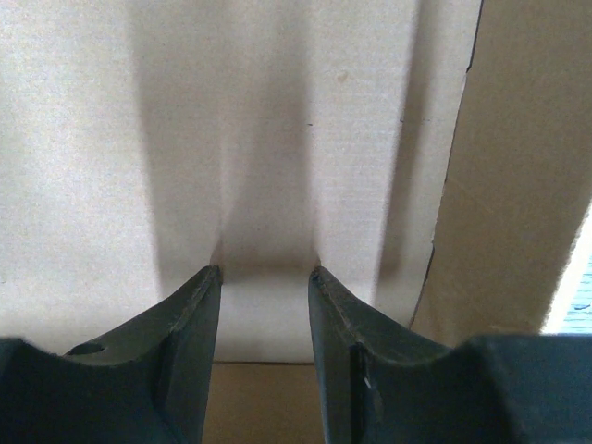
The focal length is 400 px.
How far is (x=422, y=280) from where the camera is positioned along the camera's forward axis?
0.511 ft

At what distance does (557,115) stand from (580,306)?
0.109m

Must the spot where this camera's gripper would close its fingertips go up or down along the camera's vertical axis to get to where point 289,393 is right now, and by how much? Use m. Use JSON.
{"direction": "down", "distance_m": 0.049}

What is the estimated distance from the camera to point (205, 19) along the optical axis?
114 mm

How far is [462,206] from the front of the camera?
127 mm

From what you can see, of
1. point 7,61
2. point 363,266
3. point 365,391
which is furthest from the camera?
point 363,266

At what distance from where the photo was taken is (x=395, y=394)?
0.050 meters

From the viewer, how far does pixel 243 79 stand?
0.121 metres

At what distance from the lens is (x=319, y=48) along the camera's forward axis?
0.389 feet

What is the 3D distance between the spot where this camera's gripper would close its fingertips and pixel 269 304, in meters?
0.016

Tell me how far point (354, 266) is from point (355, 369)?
83 mm

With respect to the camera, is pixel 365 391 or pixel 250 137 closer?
pixel 365 391

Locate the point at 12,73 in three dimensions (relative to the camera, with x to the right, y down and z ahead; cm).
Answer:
(-8.7, -4.6, 11.7)

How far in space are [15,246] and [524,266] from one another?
0.537ft

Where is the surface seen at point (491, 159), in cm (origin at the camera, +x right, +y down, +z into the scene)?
(5.2, -1.7, 11.0)

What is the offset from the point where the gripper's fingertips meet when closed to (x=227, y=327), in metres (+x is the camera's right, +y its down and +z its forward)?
(-0.015, 0.023, 0.013)

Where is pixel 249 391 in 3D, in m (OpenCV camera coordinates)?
(-0.019, 0.068, 0.159)

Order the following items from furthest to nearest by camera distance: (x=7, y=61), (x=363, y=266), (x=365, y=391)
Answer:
(x=363, y=266)
(x=7, y=61)
(x=365, y=391)

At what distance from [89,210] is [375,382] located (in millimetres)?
119

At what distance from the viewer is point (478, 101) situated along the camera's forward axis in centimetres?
11.7

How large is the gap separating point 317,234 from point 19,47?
0.111 metres

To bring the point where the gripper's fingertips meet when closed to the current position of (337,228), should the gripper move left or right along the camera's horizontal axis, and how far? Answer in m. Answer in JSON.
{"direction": "right", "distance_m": 0.027}

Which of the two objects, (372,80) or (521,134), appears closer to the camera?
(521,134)

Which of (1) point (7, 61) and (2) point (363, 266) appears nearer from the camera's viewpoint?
(1) point (7, 61)

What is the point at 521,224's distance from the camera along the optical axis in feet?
0.321

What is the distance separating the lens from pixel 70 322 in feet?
0.513
